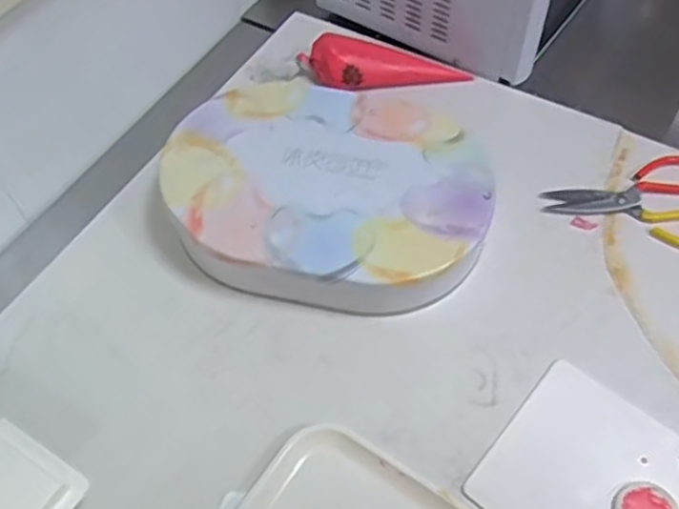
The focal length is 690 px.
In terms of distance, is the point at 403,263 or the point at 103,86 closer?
the point at 403,263

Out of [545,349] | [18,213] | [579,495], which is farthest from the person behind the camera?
[18,213]

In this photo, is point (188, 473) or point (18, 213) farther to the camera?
point (18, 213)

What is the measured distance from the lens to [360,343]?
2.250ft

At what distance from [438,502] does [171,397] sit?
0.279m

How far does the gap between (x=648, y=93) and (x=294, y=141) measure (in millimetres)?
634

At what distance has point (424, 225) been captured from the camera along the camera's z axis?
2.278ft

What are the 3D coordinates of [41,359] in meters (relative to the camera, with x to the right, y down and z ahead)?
(-0.302, 0.107, 0.695)

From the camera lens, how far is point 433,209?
27.68 inches

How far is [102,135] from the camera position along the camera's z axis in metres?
0.891

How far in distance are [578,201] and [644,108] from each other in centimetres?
40.6

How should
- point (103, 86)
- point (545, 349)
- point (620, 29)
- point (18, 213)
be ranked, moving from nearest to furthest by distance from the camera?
point (545, 349) → point (18, 213) → point (103, 86) → point (620, 29)

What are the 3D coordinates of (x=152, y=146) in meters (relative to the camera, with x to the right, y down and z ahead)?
(-0.263, -0.152, 0.963)

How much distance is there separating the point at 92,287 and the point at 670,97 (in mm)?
891

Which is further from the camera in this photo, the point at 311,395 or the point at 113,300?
the point at 113,300

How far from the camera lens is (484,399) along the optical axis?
25.89 inches

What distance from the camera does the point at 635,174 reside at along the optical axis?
80.1 centimetres

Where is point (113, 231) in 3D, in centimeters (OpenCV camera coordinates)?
(-25.5, -2.6, 77.6)

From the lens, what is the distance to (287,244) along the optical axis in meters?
0.679

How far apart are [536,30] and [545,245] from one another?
10.72 inches

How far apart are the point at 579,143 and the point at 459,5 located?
227 mm

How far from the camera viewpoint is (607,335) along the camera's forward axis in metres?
0.689

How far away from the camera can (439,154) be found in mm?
737
